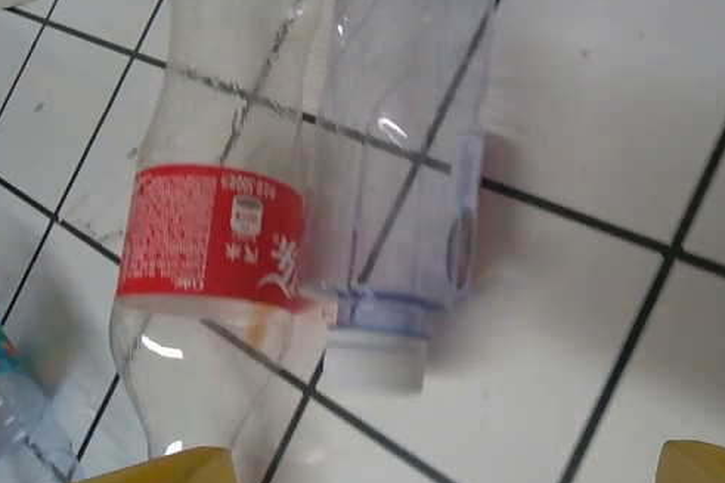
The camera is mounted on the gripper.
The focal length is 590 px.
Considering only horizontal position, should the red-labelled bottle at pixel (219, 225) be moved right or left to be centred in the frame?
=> Right.
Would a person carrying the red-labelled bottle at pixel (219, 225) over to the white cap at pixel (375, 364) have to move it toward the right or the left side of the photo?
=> Right.
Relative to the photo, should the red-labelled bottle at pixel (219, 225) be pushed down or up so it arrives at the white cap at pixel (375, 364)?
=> Down.
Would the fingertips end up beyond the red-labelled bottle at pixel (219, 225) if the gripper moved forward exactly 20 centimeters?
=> Yes.
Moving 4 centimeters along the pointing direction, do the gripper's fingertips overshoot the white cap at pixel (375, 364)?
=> No.
